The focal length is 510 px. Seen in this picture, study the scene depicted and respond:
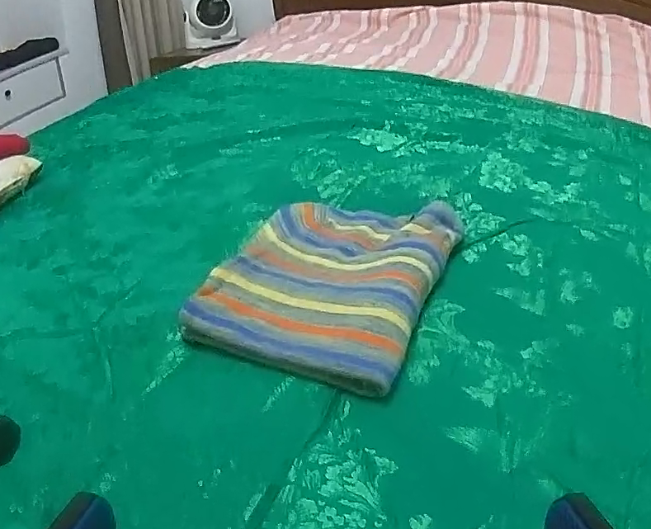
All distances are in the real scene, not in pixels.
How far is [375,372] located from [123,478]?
19.0 cm

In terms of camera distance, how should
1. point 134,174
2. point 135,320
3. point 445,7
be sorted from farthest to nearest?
1. point 445,7
2. point 134,174
3. point 135,320

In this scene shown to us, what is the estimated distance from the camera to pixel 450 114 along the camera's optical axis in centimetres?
90.6

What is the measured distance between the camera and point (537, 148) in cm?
78.5

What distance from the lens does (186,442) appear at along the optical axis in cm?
32.5

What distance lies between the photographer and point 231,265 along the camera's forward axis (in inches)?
17.48

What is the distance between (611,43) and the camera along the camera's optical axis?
1237 mm

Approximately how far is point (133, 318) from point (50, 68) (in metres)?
2.061

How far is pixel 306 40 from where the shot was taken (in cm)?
155.4

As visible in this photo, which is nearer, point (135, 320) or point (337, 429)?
point (337, 429)

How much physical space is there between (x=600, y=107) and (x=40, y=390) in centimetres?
126.1

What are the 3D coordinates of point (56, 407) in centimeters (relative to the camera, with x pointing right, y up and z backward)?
(-21.4, -10.5, -35.1)

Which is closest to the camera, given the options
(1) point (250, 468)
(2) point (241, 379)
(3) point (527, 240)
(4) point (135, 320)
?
(1) point (250, 468)

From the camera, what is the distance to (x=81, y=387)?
1.209ft

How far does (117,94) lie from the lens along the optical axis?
1.204m

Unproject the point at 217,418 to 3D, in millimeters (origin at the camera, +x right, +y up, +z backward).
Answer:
(-77, -107, -343)

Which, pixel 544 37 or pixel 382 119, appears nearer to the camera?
pixel 382 119

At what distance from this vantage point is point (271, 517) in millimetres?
278

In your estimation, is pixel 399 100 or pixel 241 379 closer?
pixel 241 379

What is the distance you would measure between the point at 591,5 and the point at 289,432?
1.730 metres

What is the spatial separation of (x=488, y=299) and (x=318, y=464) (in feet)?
0.757

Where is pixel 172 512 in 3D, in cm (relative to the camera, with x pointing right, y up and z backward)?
(-9.7, -15.2, -28.0)

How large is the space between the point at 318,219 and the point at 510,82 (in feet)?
3.004
